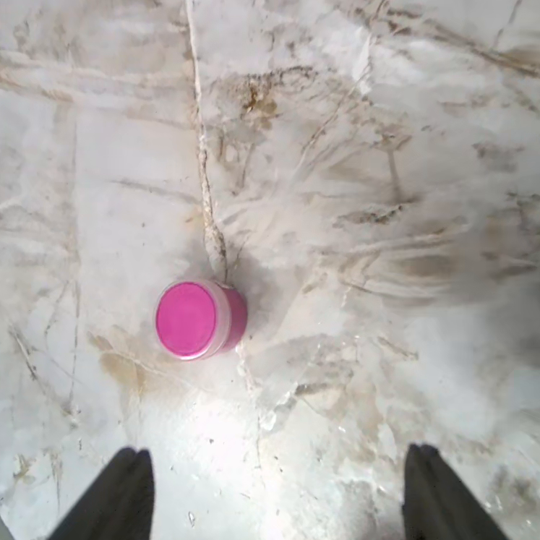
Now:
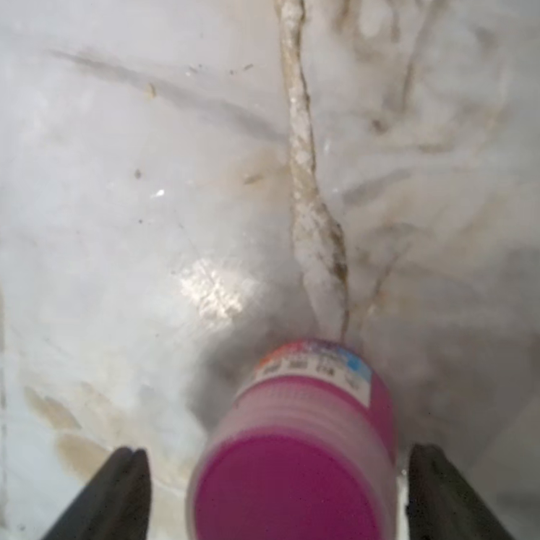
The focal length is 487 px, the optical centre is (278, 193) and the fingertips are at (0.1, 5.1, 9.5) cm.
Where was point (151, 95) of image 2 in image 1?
[149, 192]
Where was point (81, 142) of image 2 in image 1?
[120, 214]
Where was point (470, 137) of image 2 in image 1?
[266, 193]
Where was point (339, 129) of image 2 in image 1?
[220, 196]
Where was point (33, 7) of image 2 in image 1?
[103, 164]
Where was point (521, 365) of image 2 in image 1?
[292, 279]
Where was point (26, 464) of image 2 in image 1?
[84, 374]
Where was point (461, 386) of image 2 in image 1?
[271, 293]
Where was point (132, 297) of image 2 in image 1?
[139, 279]
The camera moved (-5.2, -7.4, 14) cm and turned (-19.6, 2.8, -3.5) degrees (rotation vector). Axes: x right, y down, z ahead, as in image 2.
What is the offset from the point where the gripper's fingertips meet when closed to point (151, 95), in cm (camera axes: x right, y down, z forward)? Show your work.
In image 1: (149, 192)
Lens distortion: small
Without the rotation = (149, 192) rotated by (19.6, -2.8, 3.5) degrees = (119, 8)
Parallax in y = 8 - 95 = -87 px
Pixels from centre = 8 - 193 = -185 px
Depth = (focal length * move down - pixels from centre * move ahead) / parallax = (487 * (-7.4) - (-185) * 14) / (-87) = (-3603.8 - (-2590)) / (-87) = -1013.8 / (-87) = 11.7 cm
Right of the camera = (x - centre x) * depth / focal length = (151 - 278) * 11.7 / 487 = -3.1 cm
Down from the camera = (y - centre y) * depth / focal length = (95 - 193) * 11.7 / 487 = -2.4 cm
From the fingertips = (right, down, depth) - fingertips = (-3.1, -2.4, 11.7) - (0.1, 5.1, 9.5) = (-3.2, -7.5, 2.2) cm
Is that point where the fingertips would close? no
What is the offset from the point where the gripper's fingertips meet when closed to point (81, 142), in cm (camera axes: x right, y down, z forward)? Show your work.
In image 1: (120, 214)
Lens distortion: small
Without the rotation = (120, 214) rotated by (19.6, -2.8, 3.5) degrees = (89, 30)
Parallax in y = 30 - 142 = -112 px
Pixels from centre = 30 - 193 = -163 px
Depth = (focal length * move down - pixels from centre * move ahead) / parallax = (487 * (-7.4) - (-163) * 14) / (-112) = (-3603.8 - (-2282)) / (-112) = -1321.8 / (-112) = 11.8 cm
Right of the camera = (x - centre x) * depth / focal length = (81 - 278) * 11.8 / 487 = -4.8 cm
Down from the camera = (y - centre y) * depth / focal length = (142 - 193) * 11.8 / 487 = -1.2 cm
From the fingertips = (right, down, depth) - fingertips = (-4.8, -1.2, 11.8) - (0.1, 5.1, 9.5) = (-4.9, -6.3, 2.3) cm
Is that point where the fingertips would close? no
